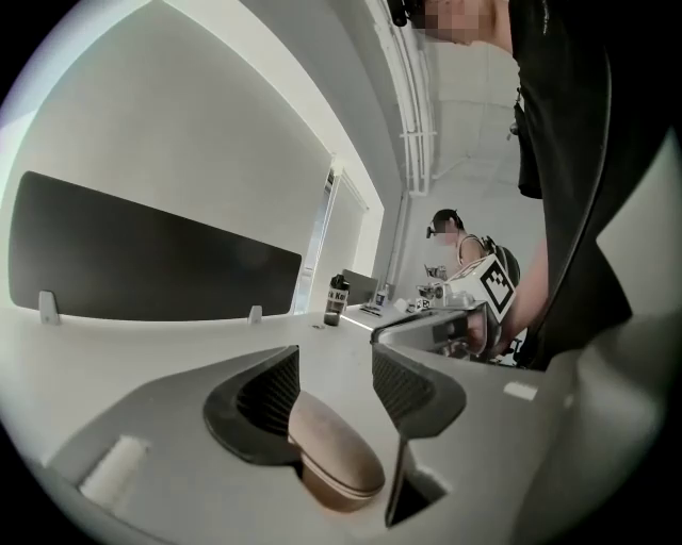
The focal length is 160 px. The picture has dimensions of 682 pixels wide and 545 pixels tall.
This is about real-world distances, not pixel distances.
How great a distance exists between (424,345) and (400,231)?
9.005 ft

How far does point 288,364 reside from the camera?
0.314 ft

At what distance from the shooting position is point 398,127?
4.955 feet

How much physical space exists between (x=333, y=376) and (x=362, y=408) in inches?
3.93

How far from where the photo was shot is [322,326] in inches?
24.11

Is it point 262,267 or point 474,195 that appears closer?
point 262,267

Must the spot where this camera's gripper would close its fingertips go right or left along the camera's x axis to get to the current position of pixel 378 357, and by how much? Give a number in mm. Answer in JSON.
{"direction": "right", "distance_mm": 20}

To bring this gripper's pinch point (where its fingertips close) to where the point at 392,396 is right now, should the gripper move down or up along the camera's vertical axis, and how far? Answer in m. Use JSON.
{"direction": "down", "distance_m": 0.034}

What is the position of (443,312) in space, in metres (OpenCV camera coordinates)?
(0.127, 0.051, 0.173)

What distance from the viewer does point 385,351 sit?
102 mm

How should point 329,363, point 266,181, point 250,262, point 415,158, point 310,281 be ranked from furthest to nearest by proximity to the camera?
point 415,158, point 310,281, point 266,181, point 250,262, point 329,363

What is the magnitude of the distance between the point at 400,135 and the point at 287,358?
7.783ft

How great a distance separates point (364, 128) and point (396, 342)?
4.924 ft

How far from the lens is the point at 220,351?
26.6 cm

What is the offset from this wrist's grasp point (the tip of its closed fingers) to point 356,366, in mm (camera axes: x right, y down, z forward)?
(34, 190, 259)

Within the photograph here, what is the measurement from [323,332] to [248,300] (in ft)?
0.896

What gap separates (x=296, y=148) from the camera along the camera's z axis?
673mm

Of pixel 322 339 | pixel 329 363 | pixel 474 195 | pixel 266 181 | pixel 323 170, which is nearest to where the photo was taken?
pixel 329 363

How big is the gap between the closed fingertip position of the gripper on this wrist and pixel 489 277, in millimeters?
177

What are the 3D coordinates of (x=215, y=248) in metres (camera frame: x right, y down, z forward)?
(-0.293, -0.052, 0.324)

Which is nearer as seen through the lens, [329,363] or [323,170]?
[329,363]

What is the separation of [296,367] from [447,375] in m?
0.096

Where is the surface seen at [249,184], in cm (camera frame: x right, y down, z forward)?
(-34.2, -32.8, 52.4)

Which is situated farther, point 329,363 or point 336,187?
point 336,187

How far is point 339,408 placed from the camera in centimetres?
22.0

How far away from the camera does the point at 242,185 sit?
49.9 centimetres

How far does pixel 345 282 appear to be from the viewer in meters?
0.658
